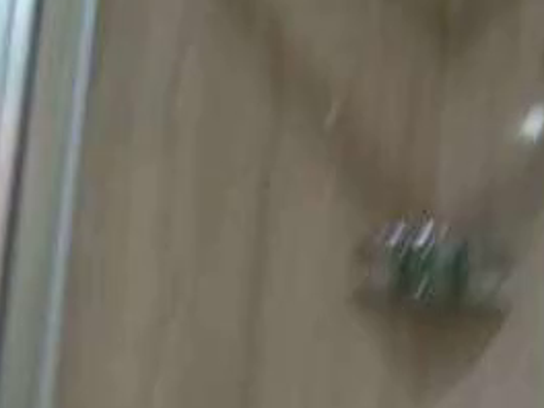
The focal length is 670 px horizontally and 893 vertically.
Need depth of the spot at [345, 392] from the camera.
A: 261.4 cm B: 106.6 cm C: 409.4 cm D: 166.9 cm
B
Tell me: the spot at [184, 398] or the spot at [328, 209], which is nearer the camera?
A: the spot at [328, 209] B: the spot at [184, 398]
B
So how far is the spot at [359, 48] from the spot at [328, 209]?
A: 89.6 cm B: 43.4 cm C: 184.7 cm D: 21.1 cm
D
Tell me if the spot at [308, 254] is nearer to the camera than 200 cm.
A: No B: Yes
B
